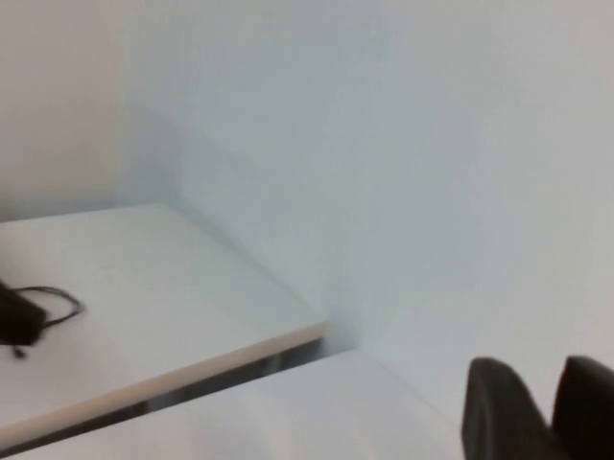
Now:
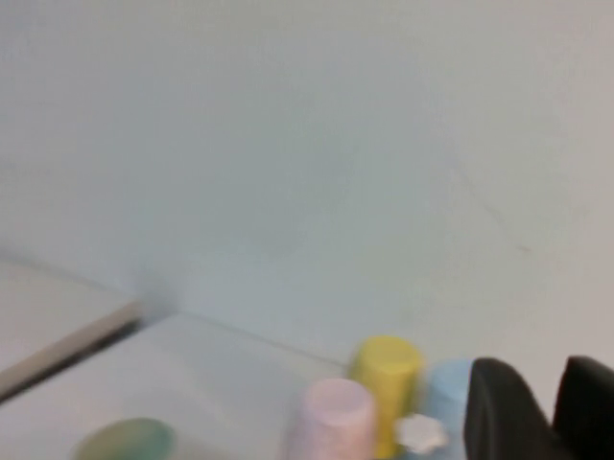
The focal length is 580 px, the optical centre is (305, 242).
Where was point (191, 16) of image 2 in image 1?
[439, 91]
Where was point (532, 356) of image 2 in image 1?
out of view
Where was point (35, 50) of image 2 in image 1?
[288, 81]
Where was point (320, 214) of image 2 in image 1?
[515, 314]
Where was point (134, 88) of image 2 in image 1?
[366, 140]
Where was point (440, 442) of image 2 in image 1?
out of view
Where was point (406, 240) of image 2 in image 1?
hidden
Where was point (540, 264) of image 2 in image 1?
out of view
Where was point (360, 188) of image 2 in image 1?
[566, 305]
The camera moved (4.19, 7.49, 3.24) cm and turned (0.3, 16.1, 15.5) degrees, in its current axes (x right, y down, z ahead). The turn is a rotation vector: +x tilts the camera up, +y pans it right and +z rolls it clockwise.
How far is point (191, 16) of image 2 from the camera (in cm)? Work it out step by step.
Match in image 1: (439, 91)
Lens distortion: small
Without the rotation = (439, 91) rotated by (-0.3, -16.1, -15.5) degrees = (232, 88)
Parallax in y = 88 - 16 = 72 px
Pixels from centre = 88 - 242 = -154 px
Depth = (focal length * move down - pixels from centre * move ahead) / parallax = (580 * 7.49 - (-154) * 3.24) / 72 = (4344.2 - (-498.96)) / 72 = 4843.16 / 72 = 67.3 cm
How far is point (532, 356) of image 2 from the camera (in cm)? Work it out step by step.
Match in image 1: out of view, so can't triangulate
Estimated depth: about 57.1 cm
